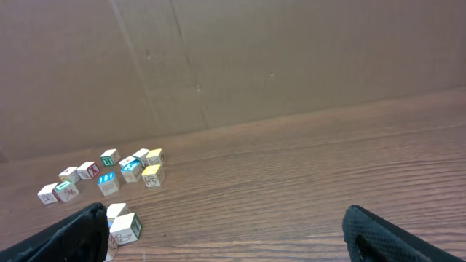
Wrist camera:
the teal-marked cube seen at 107,182 left-right offset from the fingertips: 25 centimetres left.
axial distance tip to the teal-marked cube seen at 107,182: 31 centimetres.
hand lateral shift for the white cube seen at 127,226: 15 centimetres left.
the yellow-faced cube seen at 153,174 horizontal side vs hand: Left.
the white cube seen at 127,226 ahead of fingertips along the tool axis: 17 centimetres.
depth to the yellow-faced cube seen at 153,174: 45 centimetres.
